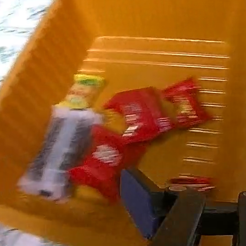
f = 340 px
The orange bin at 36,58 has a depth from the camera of 32.0 centimeters.
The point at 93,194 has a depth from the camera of 28.0 centimeters.
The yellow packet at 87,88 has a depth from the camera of 34.5 centimeters.
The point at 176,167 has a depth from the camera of 28.5 centimeters.
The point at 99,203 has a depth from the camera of 27.8 centimeters.
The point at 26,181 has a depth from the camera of 28.9 centimeters.
